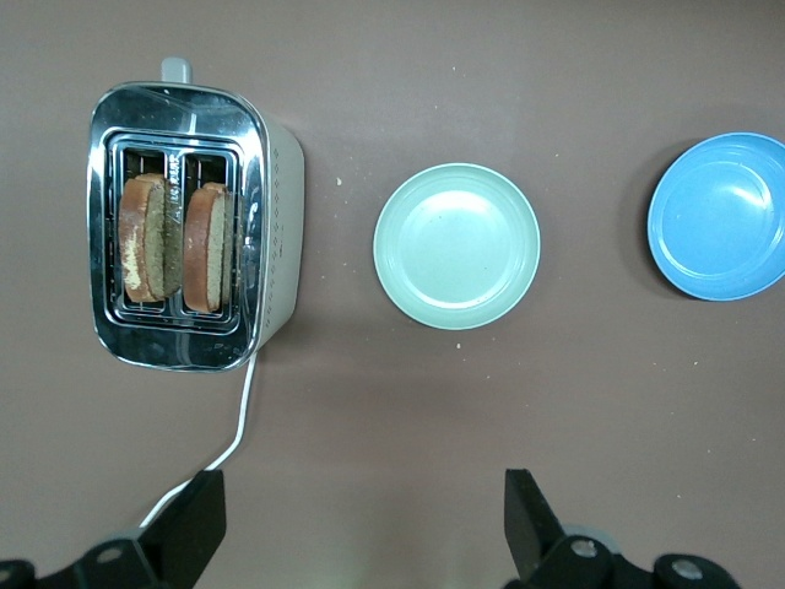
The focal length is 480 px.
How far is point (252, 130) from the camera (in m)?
0.393
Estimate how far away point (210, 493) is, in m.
0.138
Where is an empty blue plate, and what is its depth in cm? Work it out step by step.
Location: (721, 216)
Endpoints: (715, 136), (715, 301)
Size in the image = 301 − 136 = 165 px
Physical size ≈ 19.6 cm
Distance from the camera = focal length × physical size / size in the image = 480 × 19.6 / 165 = 57.0 cm
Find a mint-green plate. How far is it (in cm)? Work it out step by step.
Location: (456, 246)
Endpoints: (373, 246), (540, 246)
Size in the image = 540 − 373 = 167 px
Physical size ≈ 20.0 cm
Distance from the camera = focal length × physical size / size in the image = 480 × 20.0 / 167 = 57.5 cm
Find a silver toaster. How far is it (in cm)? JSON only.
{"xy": [276, 221], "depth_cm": 44.0}
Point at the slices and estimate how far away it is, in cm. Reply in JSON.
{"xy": [146, 238], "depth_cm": 36.9}
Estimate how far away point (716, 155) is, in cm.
55.7
